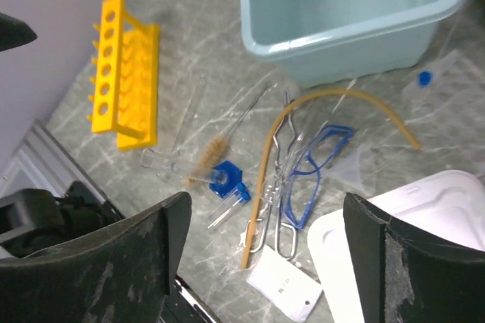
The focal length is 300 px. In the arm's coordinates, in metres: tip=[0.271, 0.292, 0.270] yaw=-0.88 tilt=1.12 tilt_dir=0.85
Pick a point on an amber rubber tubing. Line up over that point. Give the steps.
Amber rubber tubing: at (360, 95)
Going straight down, the gripper lands at: (338, 218)
Error right in the image ~ 0.039 m
Error up in the image ~ 0.164 m
Image right, in the arm's axes = (cos(yaw), sin(yaw)) = (cos(-0.88), sin(-0.88)) = (0.637, -0.771)
Image up, in the arm's axes = (-sin(yaw), cos(yaw)) = (0.771, 0.637)
Move = error right * image right + error up * image up = 0.039 * (0.637, -0.771) + 0.164 * (0.771, 0.637) = (0.151, 0.074) m
Goal = tip + move = (0.271, 0.292) + (0.151, 0.074) = (0.422, 0.366) m
Length of the move = sqrt(0.151**2 + 0.074**2) = 0.168 m
Lined up before the move (within 0.02 m)? 0.168 >= 0.02, so no
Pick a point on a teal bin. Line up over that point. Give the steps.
Teal bin: at (331, 40)
Going straight down, the gripper lands at: (338, 218)
Error right in the image ~ 0.022 m (measured parallel to the ground, though from here the point appears left of the landing spot)
Error up in the image ~ 0.161 m
Image right, in the arm's axes = (cos(yaw), sin(yaw)) = (cos(-0.88), sin(-0.88)) = (0.637, -0.771)
Image up, in the arm's axes = (-sin(yaw), cos(yaw)) = (0.771, 0.637)
Move = error right * image right + error up * image up = 0.022 * (0.637, -0.771) + 0.161 * (0.771, 0.637) = (0.138, 0.086) m
Goal = tip + move = (0.271, 0.292) + (0.138, 0.086) = (0.409, 0.378) m
Length of the move = sqrt(0.138**2 + 0.086**2) = 0.163 m
Lined up before the move (within 0.02 m)? 0.163 >= 0.02, so no
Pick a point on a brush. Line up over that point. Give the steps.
Brush: at (217, 147)
Going straight down, the gripper lands at: (338, 218)
Error right in the image ~ -0.182 m
Error up in the image ~ 0.111 m
Image right, in the arm's axes = (cos(yaw), sin(yaw)) = (cos(-0.88), sin(-0.88)) = (0.637, -0.771)
Image up, in the arm's axes = (-sin(yaw), cos(yaw)) = (0.771, 0.637)
Move = error right * image right + error up * image up = -0.182 * (0.637, -0.771) + 0.111 * (0.771, 0.637) = (-0.030, 0.211) m
Goal = tip + move = (0.271, 0.292) + (-0.030, 0.211) = (0.241, 0.503) m
Length of the move = sqrt((-0.030)**2 + 0.211**2) = 0.213 m
Lined up before the move (within 0.02 m)? 0.213 >= 0.02, so no
